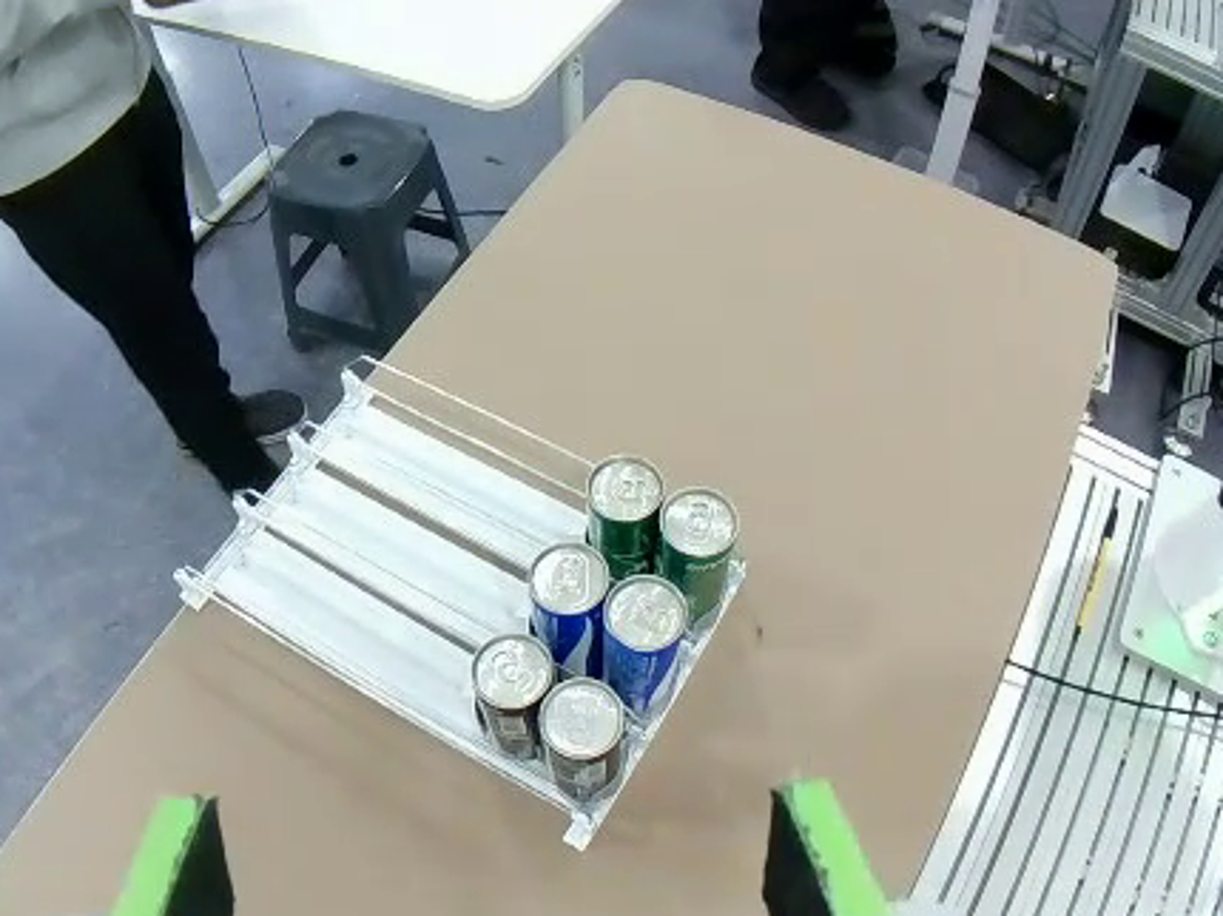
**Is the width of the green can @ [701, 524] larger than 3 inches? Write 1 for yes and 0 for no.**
0

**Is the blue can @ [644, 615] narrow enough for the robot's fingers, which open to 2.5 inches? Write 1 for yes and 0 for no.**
1

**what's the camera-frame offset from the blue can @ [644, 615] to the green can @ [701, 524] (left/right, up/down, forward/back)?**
Right 1.6 inches, then up 2.2 inches, then forward 1.1 inches

